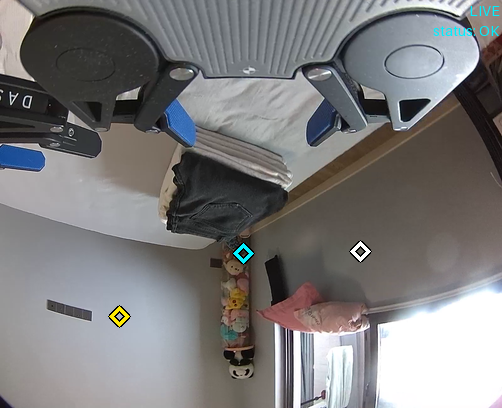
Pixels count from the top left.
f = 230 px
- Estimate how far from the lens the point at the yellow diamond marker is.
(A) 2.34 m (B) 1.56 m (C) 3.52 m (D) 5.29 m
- B
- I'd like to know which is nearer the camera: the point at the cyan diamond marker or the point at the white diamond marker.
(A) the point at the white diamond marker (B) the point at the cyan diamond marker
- A
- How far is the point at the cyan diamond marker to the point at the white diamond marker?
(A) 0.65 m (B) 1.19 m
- B
